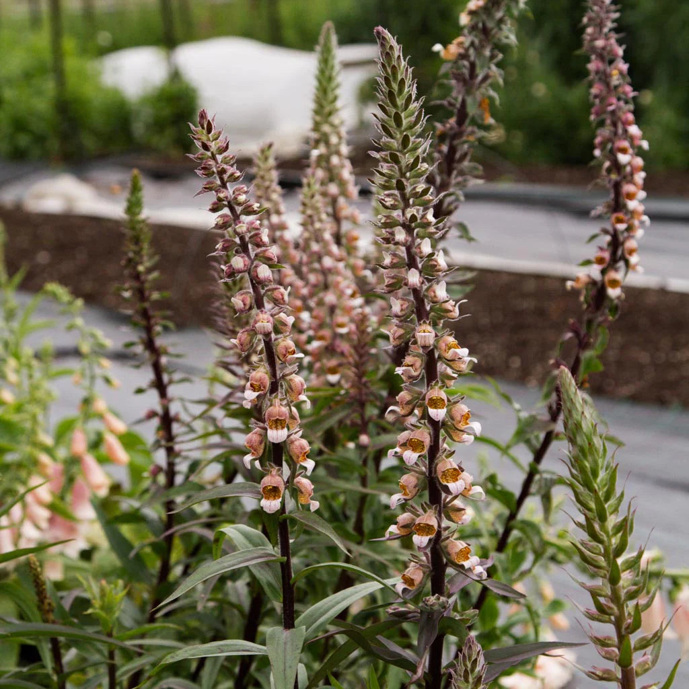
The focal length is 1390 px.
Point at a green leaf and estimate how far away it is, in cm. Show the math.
Position in the image: (224, 568)
Edges: (158, 605), (270, 549)
Span in pixels = √((270 - 158)² + (605 - 549)²) = 125 px
True span ≈ 8.3 cm
Distance = focal length · true span / span in pixels = 1390 · 8.3 / 125 = 92.3 cm
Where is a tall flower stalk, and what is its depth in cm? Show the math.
Position in the image: (258, 342)
Edges: (204, 110), (291, 627)
Span in pixels = √((291 - 204)² + (627 - 110)²) = 524 px
True span ≈ 34.9 cm
Distance = focal length · true span / span in pixels = 1390 · 34.9 / 524 = 92.6 cm
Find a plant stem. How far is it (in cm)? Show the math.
Position in the image: (164, 428)
Edges: (139, 271), (155, 615)
Span in pixels = √((155 - 139)² + (615 - 271)²) = 344 px
True span ≈ 32.3 cm
Distance = focal length · true span / span in pixels = 1390 · 32.3 / 344 = 130.5 cm
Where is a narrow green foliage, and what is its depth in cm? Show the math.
Position in the image: (607, 546)
Edges: (564, 367), (635, 683)
Span in pixels = √((635 - 564)² + (683 - 367)²) = 324 px
True span ≈ 19.7 cm
Distance = focal length · true span / span in pixels = 1390 · 19.7 / 324 = 84.5 cm
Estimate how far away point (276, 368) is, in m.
0.93
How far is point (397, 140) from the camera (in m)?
0.90
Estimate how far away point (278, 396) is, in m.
0.92
